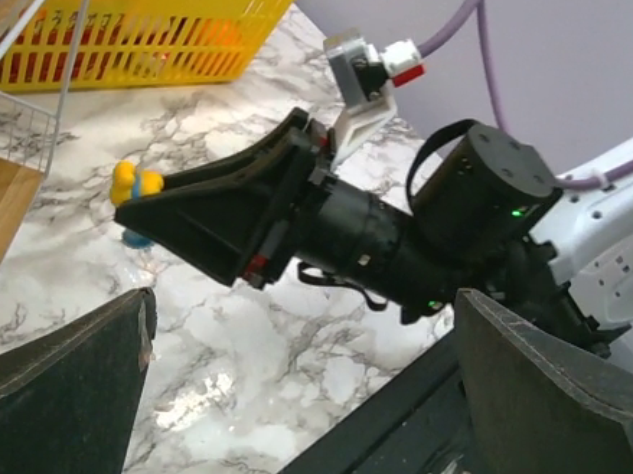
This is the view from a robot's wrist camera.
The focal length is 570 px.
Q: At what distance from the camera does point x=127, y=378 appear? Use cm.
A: About 13.2 cm
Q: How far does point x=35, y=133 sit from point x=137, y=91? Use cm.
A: About 14.6 cm
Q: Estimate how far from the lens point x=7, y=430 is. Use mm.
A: About 84 mm
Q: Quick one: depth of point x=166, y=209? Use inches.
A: About 13.0 in
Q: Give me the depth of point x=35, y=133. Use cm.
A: About 54.7 cm
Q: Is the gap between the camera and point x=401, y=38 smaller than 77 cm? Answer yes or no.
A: No
